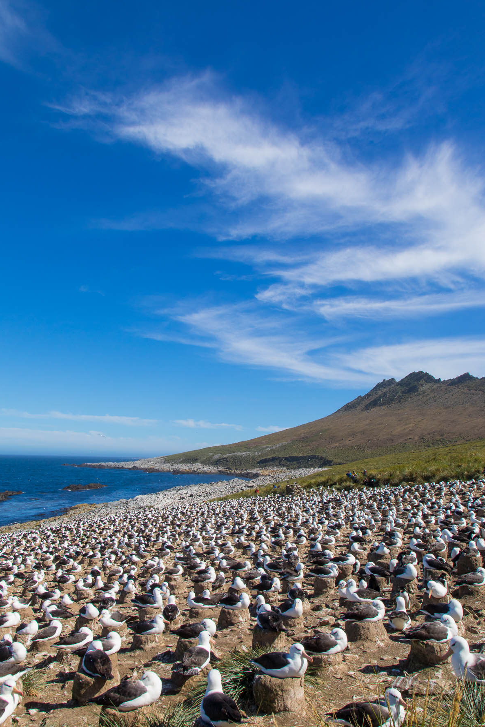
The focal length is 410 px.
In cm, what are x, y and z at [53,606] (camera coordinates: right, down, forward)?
(-552, 717, 1160)

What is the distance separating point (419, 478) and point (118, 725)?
33.1m

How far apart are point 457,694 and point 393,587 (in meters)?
7.23

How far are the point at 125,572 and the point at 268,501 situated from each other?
21.8 meters

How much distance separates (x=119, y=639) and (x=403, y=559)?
7.49m

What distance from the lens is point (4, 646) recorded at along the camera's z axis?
7.66 m

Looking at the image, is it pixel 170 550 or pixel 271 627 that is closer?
pixel 271 627

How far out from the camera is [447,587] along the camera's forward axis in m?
9.17

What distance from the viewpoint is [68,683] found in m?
7.26

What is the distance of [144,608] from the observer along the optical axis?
10.1 meters

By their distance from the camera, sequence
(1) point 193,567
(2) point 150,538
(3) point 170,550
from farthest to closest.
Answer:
(2) point 150,538
(3) point 170,550
(1) point 193,567

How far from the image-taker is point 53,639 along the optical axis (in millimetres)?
9359

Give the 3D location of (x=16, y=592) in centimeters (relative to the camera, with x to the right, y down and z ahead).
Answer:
(-920, 943, 1619)

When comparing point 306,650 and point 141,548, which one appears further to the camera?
point 141,548

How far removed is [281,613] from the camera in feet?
26.6

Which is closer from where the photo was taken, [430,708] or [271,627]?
[430,708]

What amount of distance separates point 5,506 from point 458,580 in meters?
67.1

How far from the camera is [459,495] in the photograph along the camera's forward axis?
24.8 meters

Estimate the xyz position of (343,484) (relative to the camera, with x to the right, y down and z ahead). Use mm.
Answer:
(9783, 11995, 38988)

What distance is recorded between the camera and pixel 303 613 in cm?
896

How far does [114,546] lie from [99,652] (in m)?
18.8

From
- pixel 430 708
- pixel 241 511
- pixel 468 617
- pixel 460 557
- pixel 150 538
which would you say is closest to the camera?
pixel 430 708

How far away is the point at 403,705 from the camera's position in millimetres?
4426
